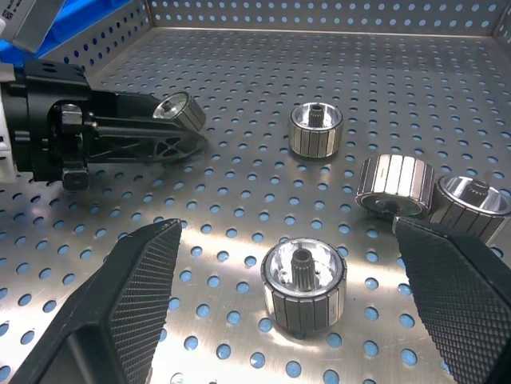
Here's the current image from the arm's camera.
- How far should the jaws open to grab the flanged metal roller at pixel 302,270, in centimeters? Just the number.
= 3.4
